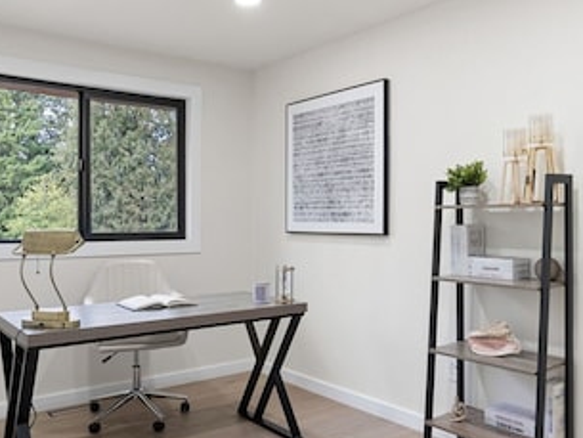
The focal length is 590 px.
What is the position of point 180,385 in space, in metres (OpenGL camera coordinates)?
(-0.78, -1.16, -4.04)

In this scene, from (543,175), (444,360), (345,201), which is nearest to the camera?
(543,175)

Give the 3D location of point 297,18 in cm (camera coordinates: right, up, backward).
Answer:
(2, 114, -335)

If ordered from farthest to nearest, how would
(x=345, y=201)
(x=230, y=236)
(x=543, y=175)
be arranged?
(x=230, y=236), (x=345, y=201), (x=543, y=175)

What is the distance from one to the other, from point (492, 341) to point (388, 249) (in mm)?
925

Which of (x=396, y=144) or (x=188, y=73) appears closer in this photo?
(x=396, y=144)

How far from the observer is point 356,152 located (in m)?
3.60

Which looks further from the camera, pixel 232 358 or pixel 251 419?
pixel 232 358

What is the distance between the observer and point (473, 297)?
298 centimetres

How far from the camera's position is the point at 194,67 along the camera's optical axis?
4155 millimetres

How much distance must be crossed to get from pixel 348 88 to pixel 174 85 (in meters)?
1.23

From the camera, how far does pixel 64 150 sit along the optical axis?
364cm

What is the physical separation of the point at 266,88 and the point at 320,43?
66cm

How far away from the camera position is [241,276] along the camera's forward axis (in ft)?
14.5

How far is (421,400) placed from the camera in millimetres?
3270

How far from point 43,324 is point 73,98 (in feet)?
6.11

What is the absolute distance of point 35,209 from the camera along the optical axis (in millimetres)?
3512

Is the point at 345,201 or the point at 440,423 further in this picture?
the point at 345,201

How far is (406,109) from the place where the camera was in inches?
131

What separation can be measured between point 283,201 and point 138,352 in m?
1.44

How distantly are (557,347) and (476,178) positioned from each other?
2.70 feet

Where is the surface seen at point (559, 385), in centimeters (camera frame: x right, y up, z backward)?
(113, -71, -256)

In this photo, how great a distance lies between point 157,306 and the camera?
2.82 meters
